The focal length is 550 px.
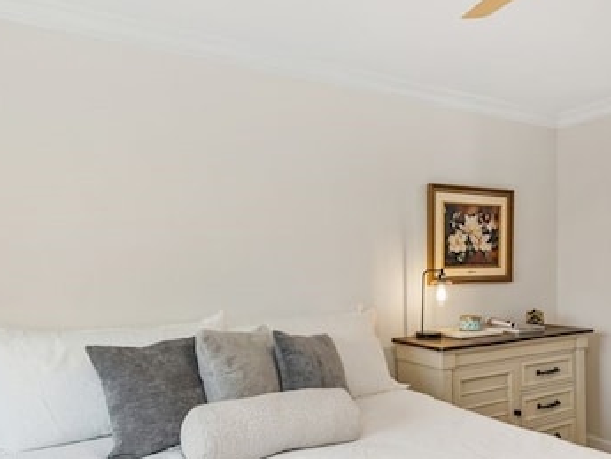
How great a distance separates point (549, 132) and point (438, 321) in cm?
168

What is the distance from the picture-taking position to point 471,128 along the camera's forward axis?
3.53 meters

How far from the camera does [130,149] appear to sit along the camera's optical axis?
8.25 ft

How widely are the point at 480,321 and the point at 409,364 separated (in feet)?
1.92

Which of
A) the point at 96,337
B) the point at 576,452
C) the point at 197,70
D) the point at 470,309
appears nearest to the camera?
the point at 576,452

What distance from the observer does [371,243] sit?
3107 millimetres

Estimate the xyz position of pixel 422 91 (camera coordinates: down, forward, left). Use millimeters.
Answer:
(-816, 3295, -708)

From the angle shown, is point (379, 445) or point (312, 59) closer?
point (379, 445)

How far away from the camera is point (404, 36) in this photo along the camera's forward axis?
102 inches

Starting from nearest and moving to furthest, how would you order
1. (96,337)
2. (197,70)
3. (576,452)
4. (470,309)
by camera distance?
(576,452) → (96,337) → (197,70) → (470,309)

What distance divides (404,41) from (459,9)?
1.23 feet

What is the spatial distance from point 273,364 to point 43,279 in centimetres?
102

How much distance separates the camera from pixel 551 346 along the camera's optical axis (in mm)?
3078

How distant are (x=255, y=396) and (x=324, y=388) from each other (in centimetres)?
28

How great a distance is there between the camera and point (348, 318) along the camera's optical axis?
8.77 feet

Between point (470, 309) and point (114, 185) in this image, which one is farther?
point (470, 309)

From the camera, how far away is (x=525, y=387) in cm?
295

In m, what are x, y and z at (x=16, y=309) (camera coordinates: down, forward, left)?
(0.33, 2.26, 1.14)

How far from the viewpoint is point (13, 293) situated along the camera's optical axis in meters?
2.26

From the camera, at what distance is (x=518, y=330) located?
323 centimetres

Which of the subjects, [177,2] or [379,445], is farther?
[177,2]

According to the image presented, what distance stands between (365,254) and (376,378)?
0.83 metres

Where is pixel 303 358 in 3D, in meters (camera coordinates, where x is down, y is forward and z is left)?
(0.51, 2.10, 0.00)
